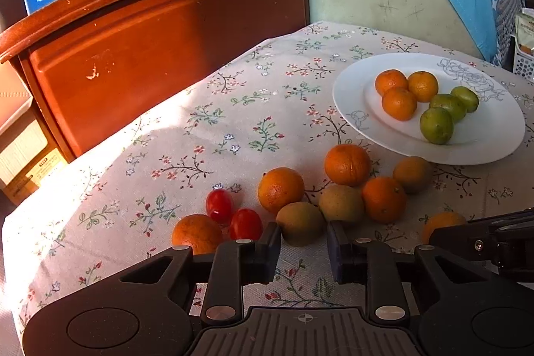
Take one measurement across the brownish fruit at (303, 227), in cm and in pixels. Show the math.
Actual span ≈ 2.6 cm
Endpoints: (292, 203), (311, 243)
Span in pixels = √((311 − 292)² + (243 − 203)²) = 44 px
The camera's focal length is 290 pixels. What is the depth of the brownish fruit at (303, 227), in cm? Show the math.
Depth = focal length × actual span ÷ span in pixels = 290 × 2.6 ÷ 44 = 17.1 cm
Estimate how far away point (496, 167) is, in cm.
20.9
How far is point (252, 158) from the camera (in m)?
0.239
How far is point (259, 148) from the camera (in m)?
0.247
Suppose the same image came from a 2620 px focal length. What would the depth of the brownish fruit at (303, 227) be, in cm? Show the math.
Depth = focal length × actual span ÷ span in pixels = 2620 × 2.6 ÷ 44 = 154.8 cm
